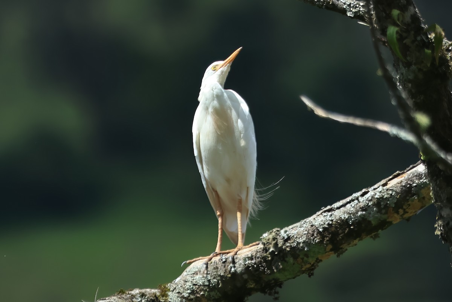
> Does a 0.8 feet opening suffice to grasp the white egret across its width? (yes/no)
Yes.
